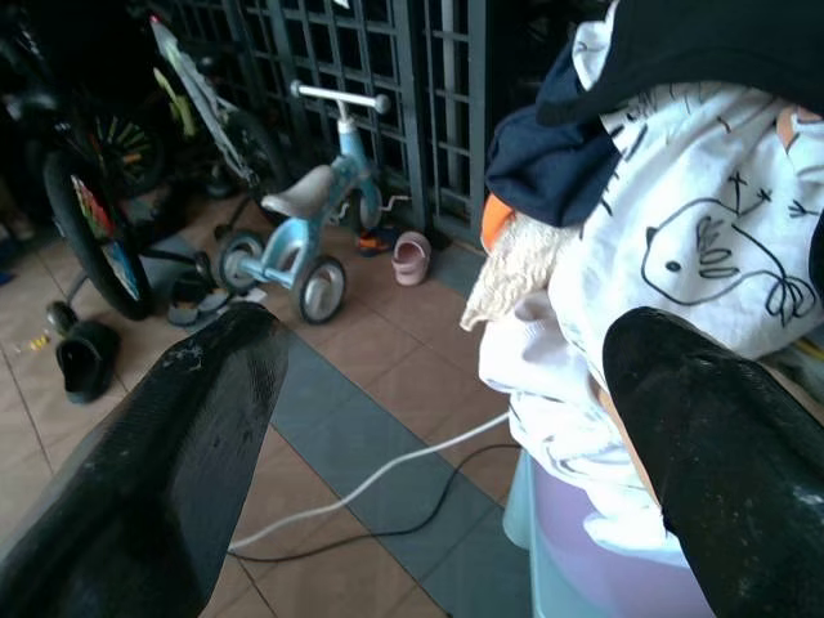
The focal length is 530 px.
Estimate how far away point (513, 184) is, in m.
0.321
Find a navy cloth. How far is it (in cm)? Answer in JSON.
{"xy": [550, 173], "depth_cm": 30.1}
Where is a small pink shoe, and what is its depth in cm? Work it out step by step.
Pixel: (413, 250)
Edges: (393, 258), (429, 258)
Span in the image = 429 - 393 = 36 px
True span: about 9.9 cm
Depth = focal length * true span / span in the image = 530 * 9.9 / 36 = 145.8 cm
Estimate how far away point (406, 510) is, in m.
0.950
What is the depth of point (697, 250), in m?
0.213
